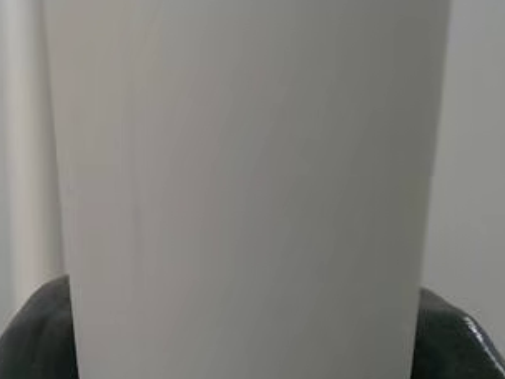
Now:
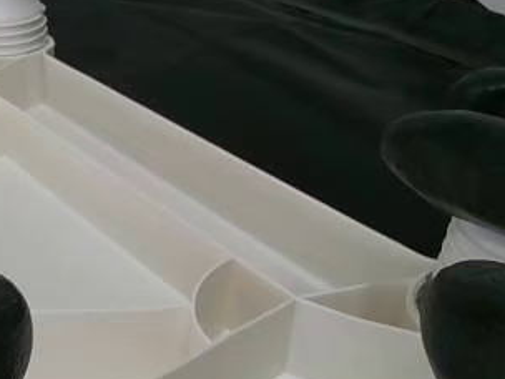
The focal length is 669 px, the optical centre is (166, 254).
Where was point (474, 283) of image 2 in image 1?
on the gripper
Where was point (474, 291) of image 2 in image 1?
on the gripper
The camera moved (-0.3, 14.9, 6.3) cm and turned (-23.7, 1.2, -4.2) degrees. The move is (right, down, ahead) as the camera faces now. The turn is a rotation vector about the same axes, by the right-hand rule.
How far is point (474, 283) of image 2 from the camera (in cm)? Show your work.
In image 1: it moves with the camera, so can't triangulate
Depth: about 8.9 cm
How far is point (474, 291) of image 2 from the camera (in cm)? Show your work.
In image 1: it moves with the camera, so can't triangulate
Depth: about 8.8 cm
